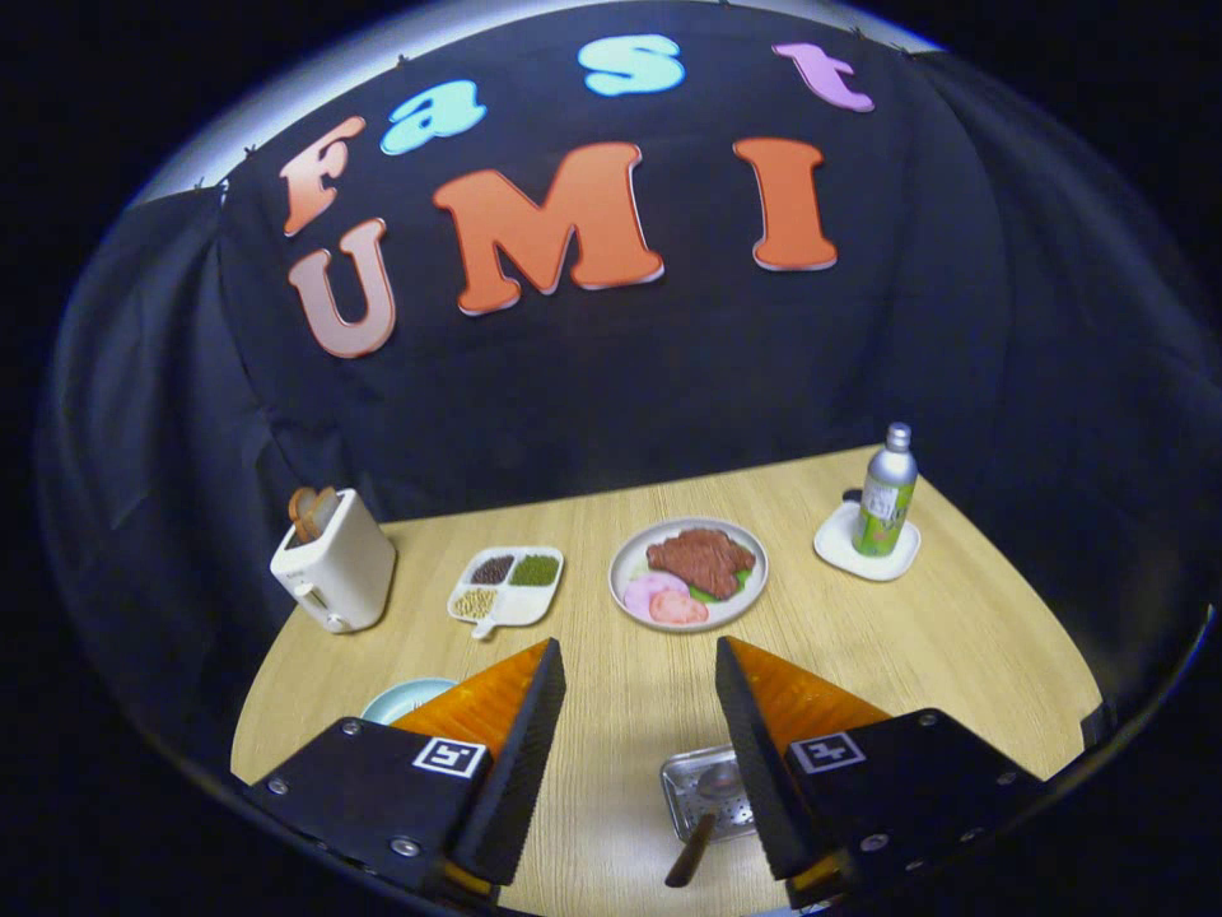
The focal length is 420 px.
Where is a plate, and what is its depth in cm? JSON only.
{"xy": [632, 568], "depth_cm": 55.7}
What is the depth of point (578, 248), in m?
0.572
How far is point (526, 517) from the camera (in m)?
0.752
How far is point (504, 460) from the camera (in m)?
0.834
